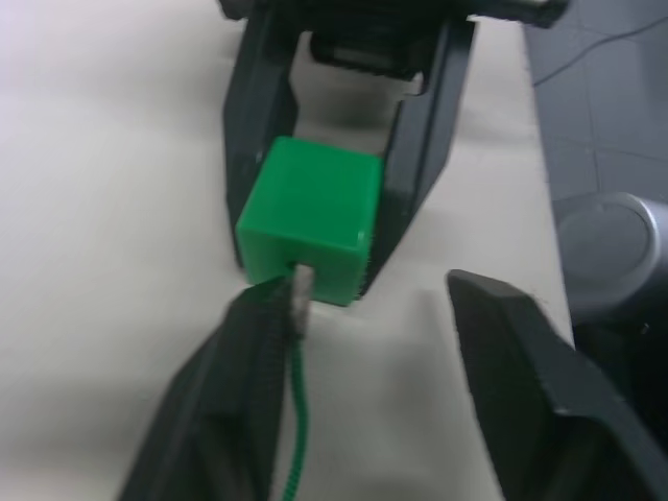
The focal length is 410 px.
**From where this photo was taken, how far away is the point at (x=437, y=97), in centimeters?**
10.0 centimeters

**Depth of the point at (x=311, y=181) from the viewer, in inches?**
3.8 inches

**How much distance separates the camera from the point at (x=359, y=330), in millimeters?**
113 millimeters

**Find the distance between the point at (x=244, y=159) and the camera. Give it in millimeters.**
102 millimeters

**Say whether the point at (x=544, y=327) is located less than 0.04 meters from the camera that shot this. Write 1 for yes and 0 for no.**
0

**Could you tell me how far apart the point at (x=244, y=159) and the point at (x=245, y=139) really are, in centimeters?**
0.5 centimeters

